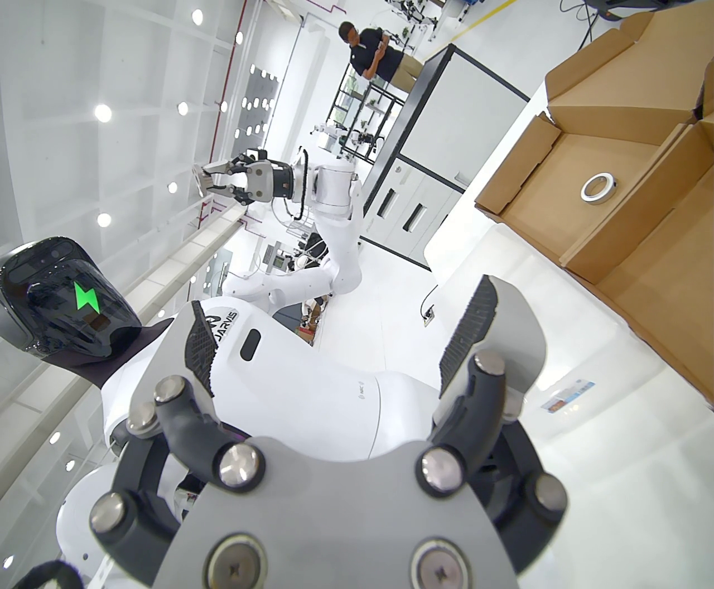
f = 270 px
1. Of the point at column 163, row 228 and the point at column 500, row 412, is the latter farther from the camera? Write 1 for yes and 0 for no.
0
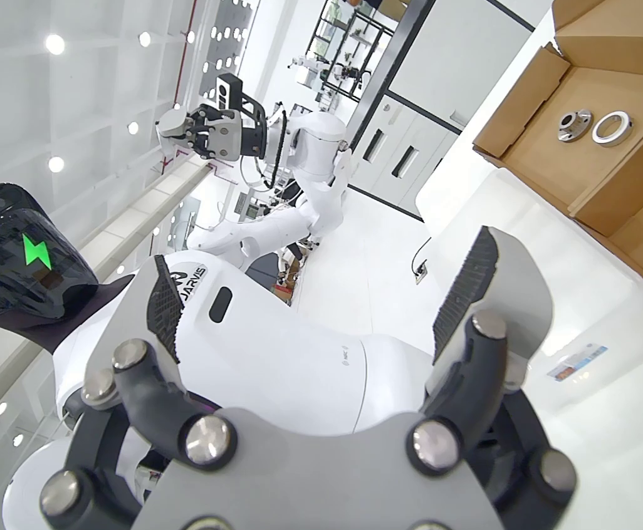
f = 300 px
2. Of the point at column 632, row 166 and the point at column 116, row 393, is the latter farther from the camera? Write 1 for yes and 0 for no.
0
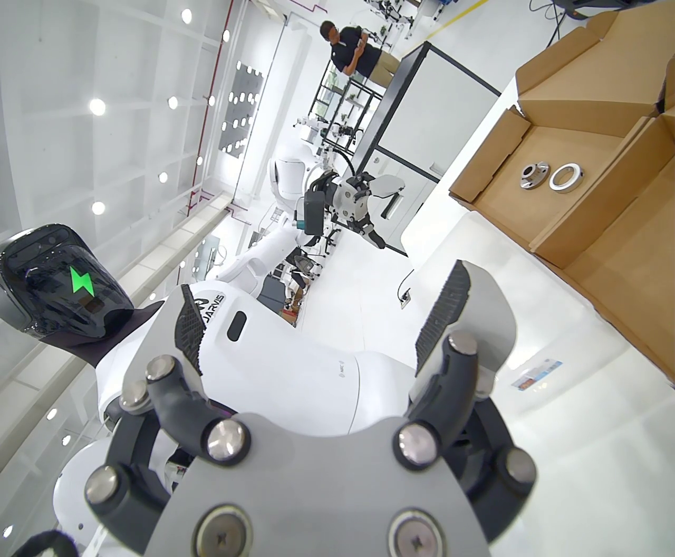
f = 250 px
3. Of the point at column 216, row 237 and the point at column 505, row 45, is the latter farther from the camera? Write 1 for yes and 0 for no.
0
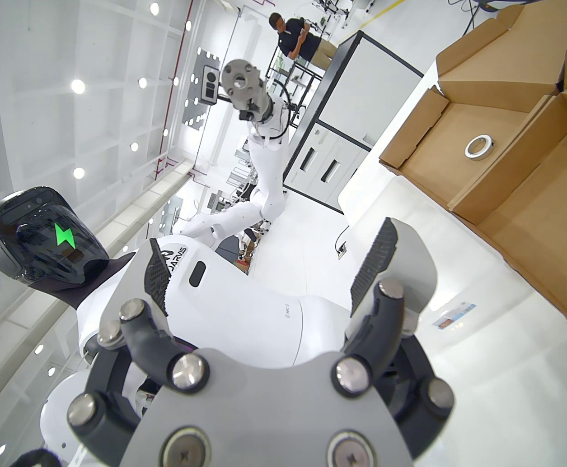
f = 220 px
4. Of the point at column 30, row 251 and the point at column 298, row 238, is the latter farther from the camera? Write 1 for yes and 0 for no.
1
